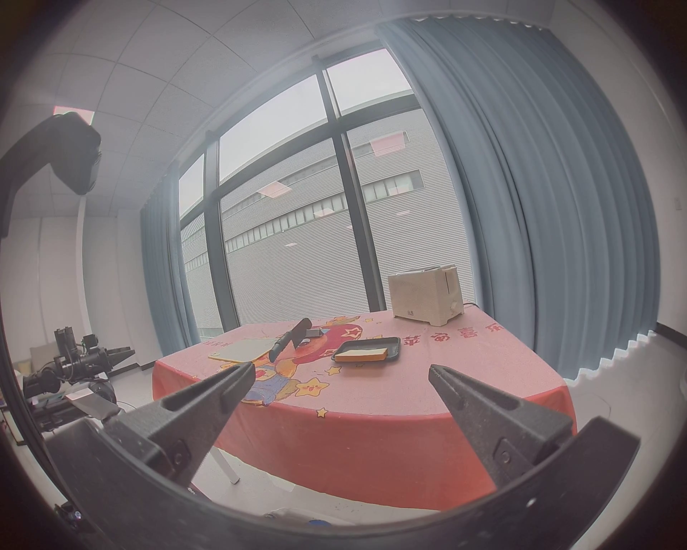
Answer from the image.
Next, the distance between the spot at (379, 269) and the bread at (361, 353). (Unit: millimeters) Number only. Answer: 806
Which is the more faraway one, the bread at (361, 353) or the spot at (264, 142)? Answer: spot at (264, 142)
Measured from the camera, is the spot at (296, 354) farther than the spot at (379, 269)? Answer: No.
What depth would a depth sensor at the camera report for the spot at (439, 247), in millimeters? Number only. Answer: 990
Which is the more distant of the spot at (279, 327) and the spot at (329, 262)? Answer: spot at (329, 262)
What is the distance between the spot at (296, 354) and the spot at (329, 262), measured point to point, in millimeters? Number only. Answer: 840
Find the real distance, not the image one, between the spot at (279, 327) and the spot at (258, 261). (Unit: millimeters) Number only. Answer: 892
